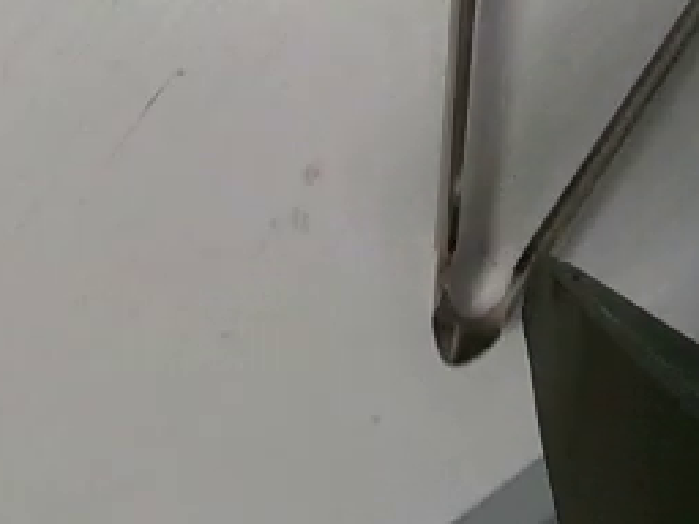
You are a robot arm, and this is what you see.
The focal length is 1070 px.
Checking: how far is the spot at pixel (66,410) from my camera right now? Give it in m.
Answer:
~0.374 metres
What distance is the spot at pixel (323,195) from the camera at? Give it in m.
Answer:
~0.309 metres
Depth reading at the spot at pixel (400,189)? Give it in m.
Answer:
~0.302 metres
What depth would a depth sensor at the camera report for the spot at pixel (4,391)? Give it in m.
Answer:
~0.379 metres
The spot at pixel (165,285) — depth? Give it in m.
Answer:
~0.339 metres
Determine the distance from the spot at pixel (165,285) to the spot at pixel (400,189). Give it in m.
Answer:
~0.086 metres
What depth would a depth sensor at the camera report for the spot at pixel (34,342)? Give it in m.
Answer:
~0.365 metres
